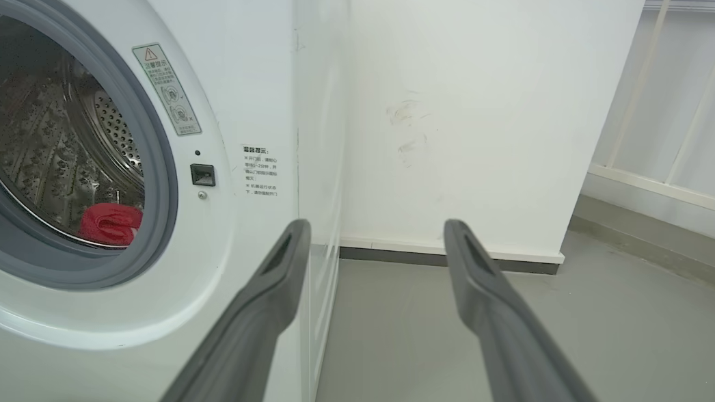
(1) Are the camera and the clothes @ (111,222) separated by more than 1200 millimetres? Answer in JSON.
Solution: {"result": false}
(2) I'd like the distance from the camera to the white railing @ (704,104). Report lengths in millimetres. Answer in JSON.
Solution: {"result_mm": 1113}
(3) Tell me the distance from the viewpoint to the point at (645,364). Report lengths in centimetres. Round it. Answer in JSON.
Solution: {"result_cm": 72}
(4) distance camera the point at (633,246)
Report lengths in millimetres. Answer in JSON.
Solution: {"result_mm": 1161}
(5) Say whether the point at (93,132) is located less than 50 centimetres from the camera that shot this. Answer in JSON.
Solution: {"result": false}
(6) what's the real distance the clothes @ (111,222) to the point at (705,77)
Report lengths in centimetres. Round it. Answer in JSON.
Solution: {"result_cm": 181}
